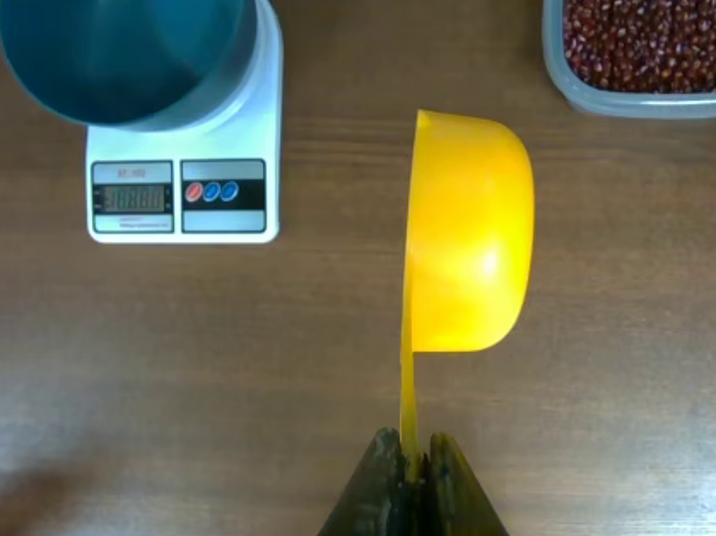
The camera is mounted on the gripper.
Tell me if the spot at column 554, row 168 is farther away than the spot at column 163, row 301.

No

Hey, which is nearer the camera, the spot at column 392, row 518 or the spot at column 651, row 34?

The spot at column 392, row 518 and the spot at column 651, row 34 differ in depth, and the closer of them is the spot at column 392, row 518.

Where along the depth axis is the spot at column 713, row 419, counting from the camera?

The estimated depth of the spot at column 713, row 419 from the camera is 14.3 in.

